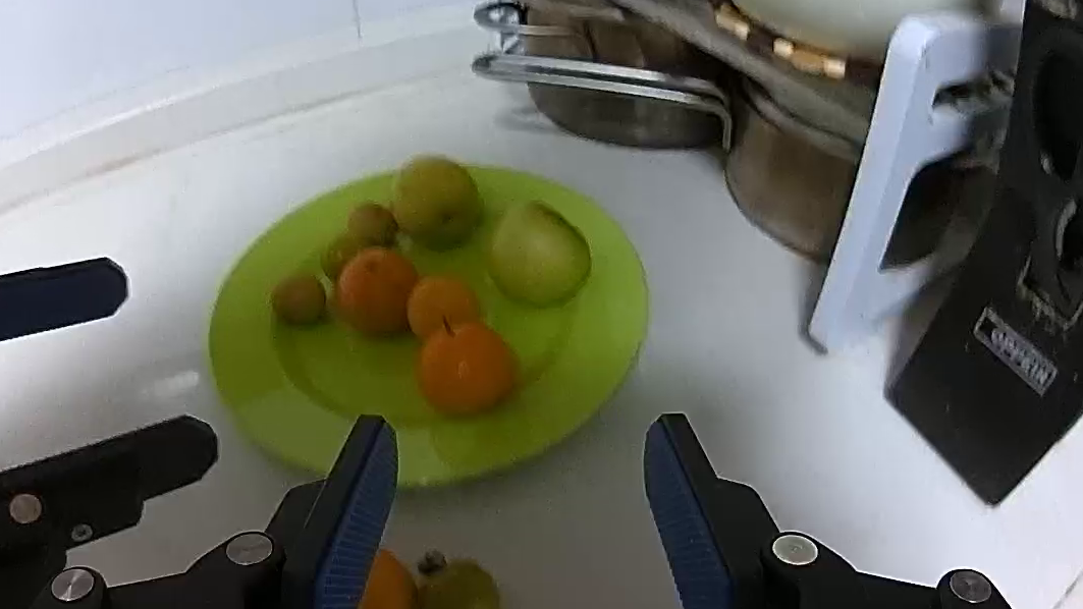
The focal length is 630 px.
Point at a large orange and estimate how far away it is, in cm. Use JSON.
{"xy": [378, 278], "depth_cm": 28.8}
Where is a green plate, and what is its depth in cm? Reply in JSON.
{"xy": [293, 388], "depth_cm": 27.1}
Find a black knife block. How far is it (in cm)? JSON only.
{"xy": [1012, 361], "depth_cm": 19.1}
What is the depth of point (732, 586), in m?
0.071
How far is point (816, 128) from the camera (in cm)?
28.6
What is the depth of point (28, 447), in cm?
25.0
